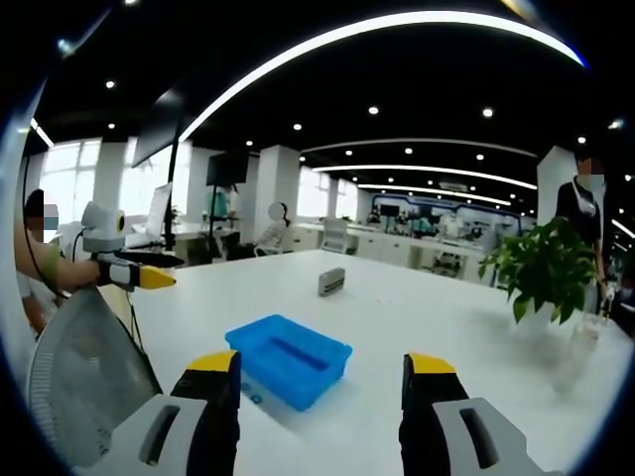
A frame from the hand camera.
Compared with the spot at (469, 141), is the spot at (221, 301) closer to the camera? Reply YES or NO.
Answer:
YES
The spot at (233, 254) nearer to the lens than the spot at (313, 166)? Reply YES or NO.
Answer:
YES
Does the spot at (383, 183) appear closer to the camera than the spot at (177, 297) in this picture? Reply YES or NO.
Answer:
NO
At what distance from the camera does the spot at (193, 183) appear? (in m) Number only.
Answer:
3.67
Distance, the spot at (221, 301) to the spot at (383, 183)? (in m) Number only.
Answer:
5.64
